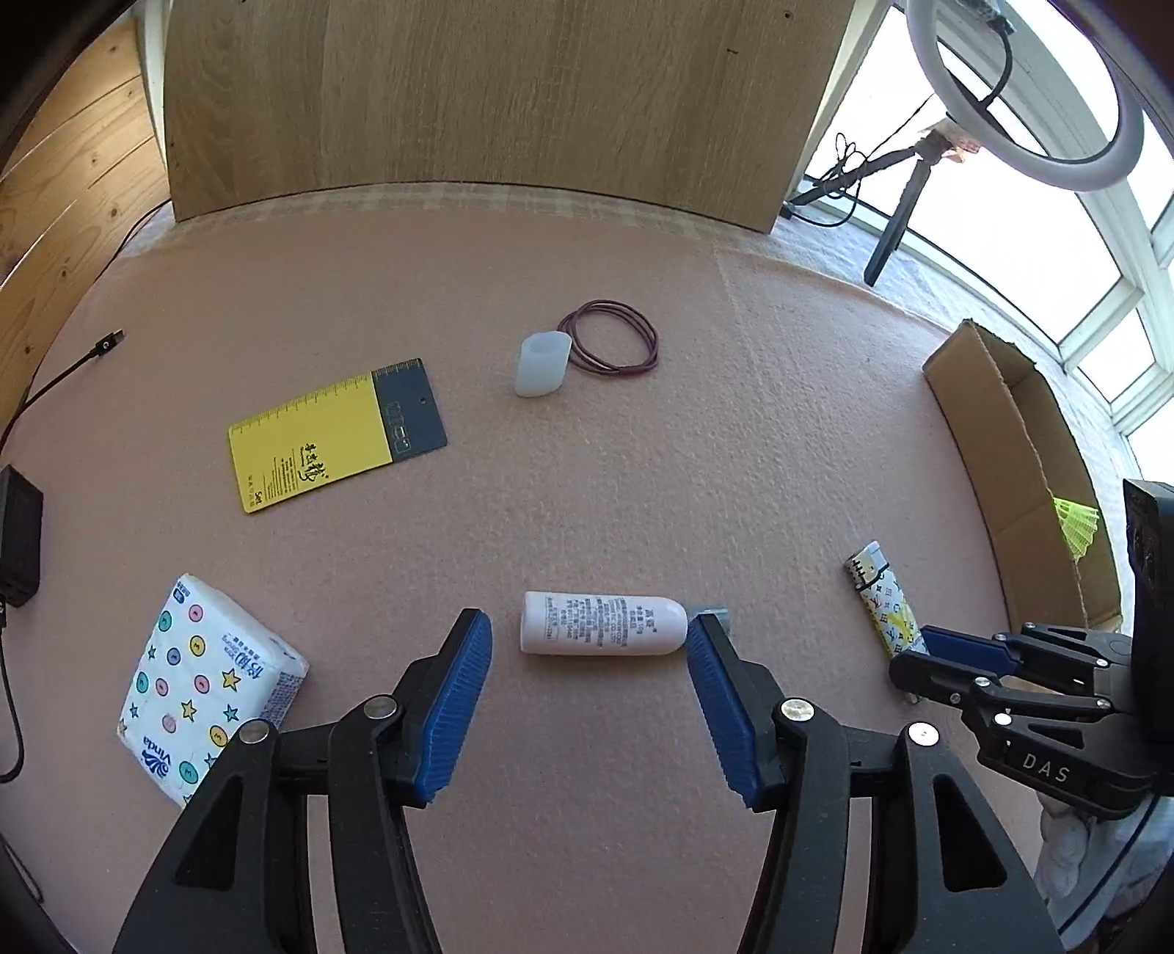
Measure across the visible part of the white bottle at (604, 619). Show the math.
Physical size ≈ 2.0 cm
Edges: (603, 655), (605, 595)
Size in the image = √((605 - 603)² + (655 - 595)²) = 60 px
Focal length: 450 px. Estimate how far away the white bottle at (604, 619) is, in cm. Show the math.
Depth = focal length × physical size / size in the image = 450 × 2.0 / 60 = 15.0 cm
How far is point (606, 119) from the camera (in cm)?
24.4
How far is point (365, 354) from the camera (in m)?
0.190
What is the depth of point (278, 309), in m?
0.193
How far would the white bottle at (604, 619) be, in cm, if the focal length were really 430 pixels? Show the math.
Depth = focal length × physical size / size in the image = 430 × 2.0 / 60 = 14.3 cm
